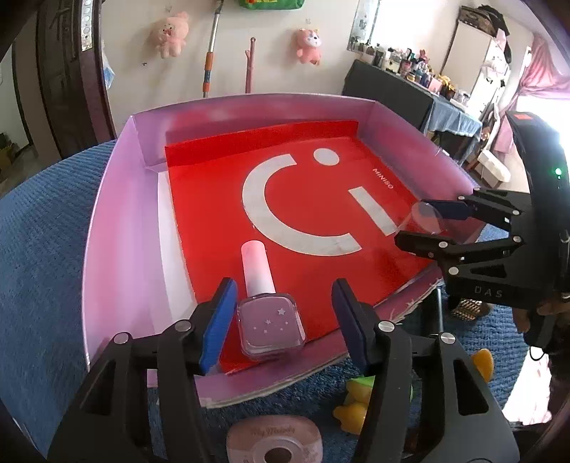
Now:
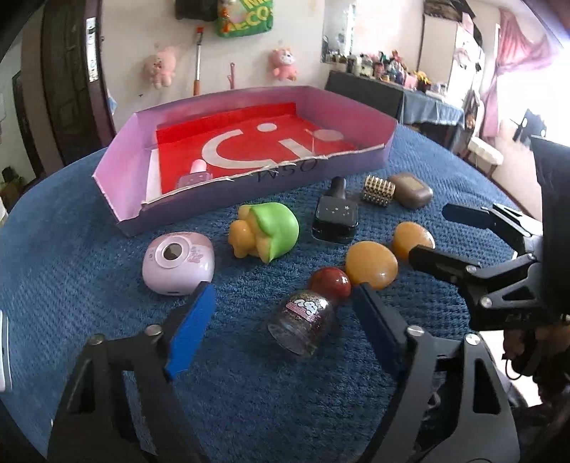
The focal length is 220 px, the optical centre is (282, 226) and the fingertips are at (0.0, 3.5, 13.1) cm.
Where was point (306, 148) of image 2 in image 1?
[388, 214]
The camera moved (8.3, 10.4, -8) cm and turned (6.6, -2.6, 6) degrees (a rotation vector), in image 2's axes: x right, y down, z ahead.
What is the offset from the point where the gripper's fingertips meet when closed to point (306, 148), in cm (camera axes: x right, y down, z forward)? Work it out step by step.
Match in image 1: (388, 214)
Lens distortion: small
Corrected for the turn = (388, 214) rotated by (-6.6, 2.6, -6) degrees = (400, 228)
Disparity in x = 400 - 306 = 94 px
Pixels from centre = 400 - 282 = 118 px
Depth = (focal length * move right - pixels from centre * move ahead) / disparity = (220 * 8.3 - 118 * (-8)) / 94 = (1826 - (-944)) / 94 = 2770 / 94 = 29.5 cm
Right of the camera: about 3.3 cm
Down from the camera: about -11.1 cm
From the fingertips = (right, down, depth) - fingertips = (3.3, -11.1, 29.5) - (0.0, 3.5, 13.1) = (3.3, -14.6, 16.4) cm
Would closing now pinch that exact spot? no
